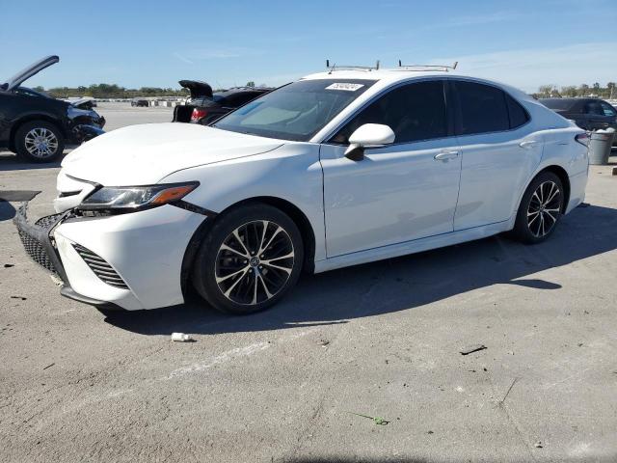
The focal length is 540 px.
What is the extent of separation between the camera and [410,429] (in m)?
2.60

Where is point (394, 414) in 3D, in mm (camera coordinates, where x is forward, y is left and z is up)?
(2715, -432, -914)

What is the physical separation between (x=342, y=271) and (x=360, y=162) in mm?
1136

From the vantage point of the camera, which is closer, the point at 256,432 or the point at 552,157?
the point at 256,432

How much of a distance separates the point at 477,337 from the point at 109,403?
228 centimetres

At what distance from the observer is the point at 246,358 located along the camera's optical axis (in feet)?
10.5

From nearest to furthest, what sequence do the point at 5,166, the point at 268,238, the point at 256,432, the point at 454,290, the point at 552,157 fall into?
the point at 256,432
the point at 268,238
the point at 454,290
the point at 552,157
the point at 5,166

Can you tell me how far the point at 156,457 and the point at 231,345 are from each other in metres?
1.05

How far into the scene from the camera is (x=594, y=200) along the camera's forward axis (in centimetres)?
795

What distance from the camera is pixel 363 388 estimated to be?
9.62 feet

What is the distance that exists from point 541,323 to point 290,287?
1776 millimetres

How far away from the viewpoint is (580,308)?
4.09m

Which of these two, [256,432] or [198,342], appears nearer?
[256,432]

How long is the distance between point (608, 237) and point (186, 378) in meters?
5.09

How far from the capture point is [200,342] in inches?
133

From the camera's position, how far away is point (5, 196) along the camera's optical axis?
24.2ft

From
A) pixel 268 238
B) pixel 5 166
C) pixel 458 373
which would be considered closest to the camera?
pixel 458 373

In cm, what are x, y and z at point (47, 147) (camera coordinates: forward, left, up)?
(1070, 515, 166)

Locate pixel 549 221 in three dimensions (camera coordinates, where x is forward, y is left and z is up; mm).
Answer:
(5641, -2511, 105)

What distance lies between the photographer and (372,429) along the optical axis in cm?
259

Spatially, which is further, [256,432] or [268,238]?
[268,238]

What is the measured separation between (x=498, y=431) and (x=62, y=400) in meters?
2.17

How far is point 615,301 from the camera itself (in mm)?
4246
